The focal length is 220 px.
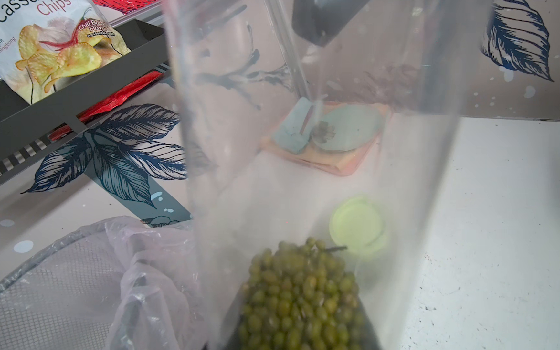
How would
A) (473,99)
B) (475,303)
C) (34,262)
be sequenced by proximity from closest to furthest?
(34,262) < (475,303) < (473,99)

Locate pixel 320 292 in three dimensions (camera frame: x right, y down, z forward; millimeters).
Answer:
(12, 32, 64)

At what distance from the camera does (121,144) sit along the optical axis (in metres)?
0.515

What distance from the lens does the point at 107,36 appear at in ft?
1.168

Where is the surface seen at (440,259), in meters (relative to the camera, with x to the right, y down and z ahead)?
(0.247, 0.120, 0.326)

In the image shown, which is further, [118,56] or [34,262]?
[118,56]

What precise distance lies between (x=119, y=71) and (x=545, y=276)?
0.656 m

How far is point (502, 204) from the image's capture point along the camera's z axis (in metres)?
0.341

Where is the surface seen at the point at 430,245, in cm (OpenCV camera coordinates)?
(24.4, 10.6, 34.3)

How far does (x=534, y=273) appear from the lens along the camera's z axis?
0.898 feet

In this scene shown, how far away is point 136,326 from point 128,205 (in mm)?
501

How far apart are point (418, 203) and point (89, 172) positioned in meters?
0.673

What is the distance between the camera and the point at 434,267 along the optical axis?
1.058ft

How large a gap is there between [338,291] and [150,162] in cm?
60.6

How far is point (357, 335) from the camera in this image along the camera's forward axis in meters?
0.067

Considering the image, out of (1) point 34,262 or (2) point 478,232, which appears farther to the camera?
(2) point 478,232

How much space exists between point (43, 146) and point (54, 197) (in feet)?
0.668

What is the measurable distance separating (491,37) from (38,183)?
3.114ft

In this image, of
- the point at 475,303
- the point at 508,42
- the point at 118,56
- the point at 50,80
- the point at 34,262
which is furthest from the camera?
the point at 508,42

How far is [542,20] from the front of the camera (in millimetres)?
378

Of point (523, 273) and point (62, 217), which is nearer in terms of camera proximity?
point (523, 273)

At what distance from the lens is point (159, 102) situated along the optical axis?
1.804 feet

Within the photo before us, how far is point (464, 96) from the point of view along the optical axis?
524 mm
